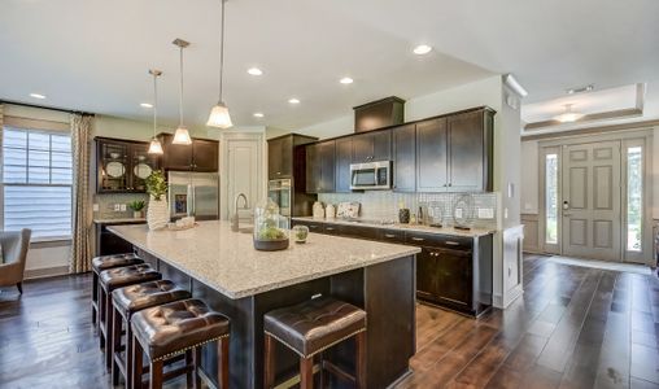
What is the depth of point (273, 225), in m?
2.111
